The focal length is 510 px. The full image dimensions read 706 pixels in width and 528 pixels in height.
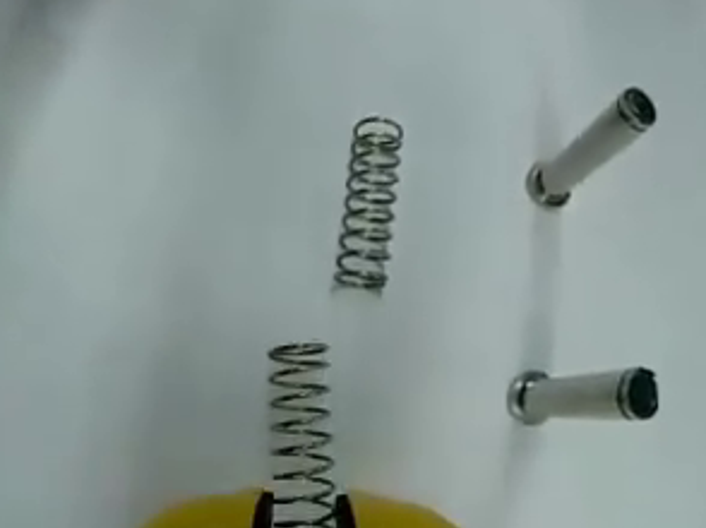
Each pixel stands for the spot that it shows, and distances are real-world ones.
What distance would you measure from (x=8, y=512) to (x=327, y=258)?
0.439ft

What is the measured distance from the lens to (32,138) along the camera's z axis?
153 mm

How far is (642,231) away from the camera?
0.17 metres

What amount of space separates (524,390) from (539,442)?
0.02m

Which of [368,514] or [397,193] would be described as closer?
[368,514]

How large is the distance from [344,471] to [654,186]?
0.530 ft

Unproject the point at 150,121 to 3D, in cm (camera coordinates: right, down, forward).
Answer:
(-6.8, -5.0, 16.0)

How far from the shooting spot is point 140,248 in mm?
148

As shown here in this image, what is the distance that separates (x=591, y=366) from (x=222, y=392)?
0.397 feet

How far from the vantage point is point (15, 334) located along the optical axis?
0.14 meters

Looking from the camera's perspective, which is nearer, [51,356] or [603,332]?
[51,356]

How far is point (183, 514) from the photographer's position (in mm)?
90

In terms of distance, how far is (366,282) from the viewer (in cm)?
15.4

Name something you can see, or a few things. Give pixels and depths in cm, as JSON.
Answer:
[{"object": "gripped spring", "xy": [298, 411], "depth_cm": 14.2}]

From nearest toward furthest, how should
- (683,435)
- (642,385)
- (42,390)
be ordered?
(642,385)
(42,390)
(683,435)

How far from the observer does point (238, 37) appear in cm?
17.2

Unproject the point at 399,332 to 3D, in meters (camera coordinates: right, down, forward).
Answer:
(0.014, 0.021, 0.152)

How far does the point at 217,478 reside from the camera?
0.13 meters
